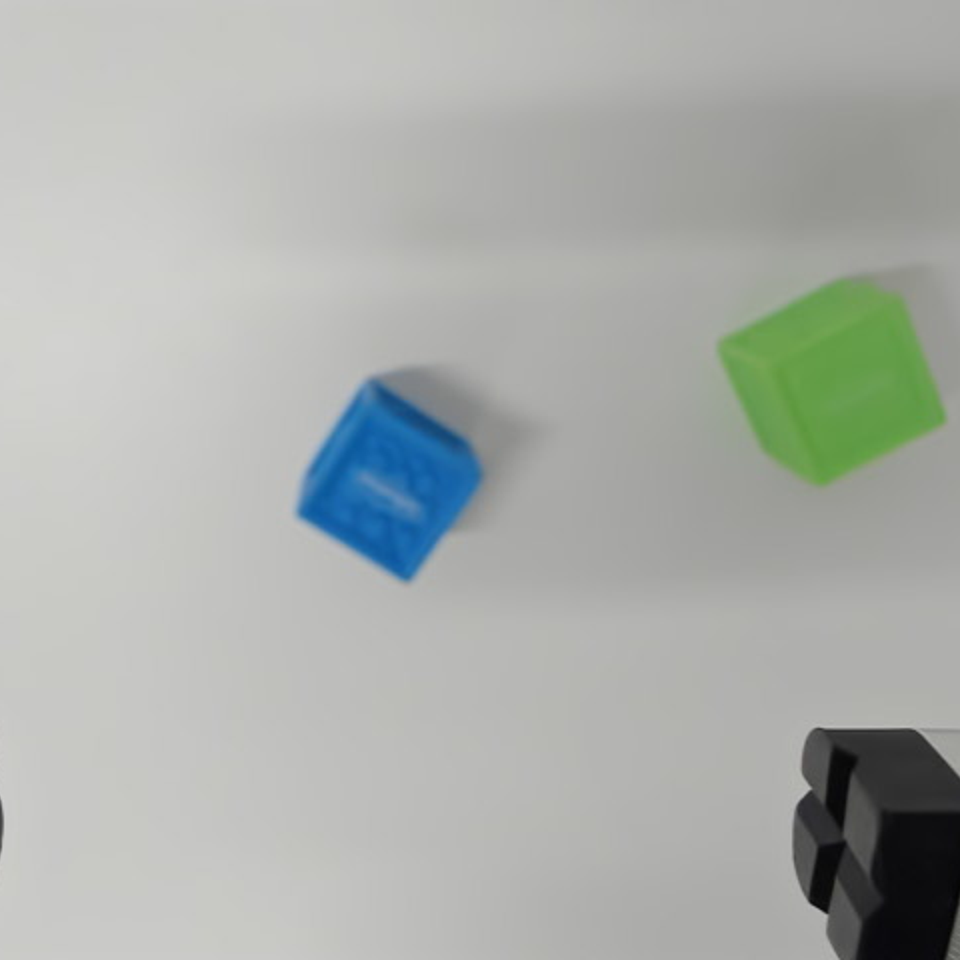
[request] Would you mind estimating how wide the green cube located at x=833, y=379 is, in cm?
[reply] 7.3 centimetres.
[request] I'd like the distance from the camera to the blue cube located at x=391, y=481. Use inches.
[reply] 15.2 inches.
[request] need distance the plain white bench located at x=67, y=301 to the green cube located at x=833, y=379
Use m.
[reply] 0.301 metres.
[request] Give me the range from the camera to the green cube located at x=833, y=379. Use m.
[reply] 0.378 metres.
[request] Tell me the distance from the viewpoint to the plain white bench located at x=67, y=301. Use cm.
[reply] 41.3 centimetres.
